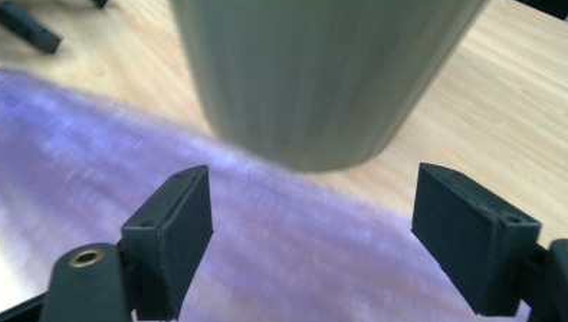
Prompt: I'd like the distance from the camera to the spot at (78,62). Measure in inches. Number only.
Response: 10.1

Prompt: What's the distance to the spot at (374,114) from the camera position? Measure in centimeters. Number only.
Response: 16.8

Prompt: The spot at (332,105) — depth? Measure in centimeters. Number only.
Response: 15.6

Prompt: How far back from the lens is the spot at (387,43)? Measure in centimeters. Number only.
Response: 12.8

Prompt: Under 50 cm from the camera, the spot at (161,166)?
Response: Yes

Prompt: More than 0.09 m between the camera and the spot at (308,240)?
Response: Yes

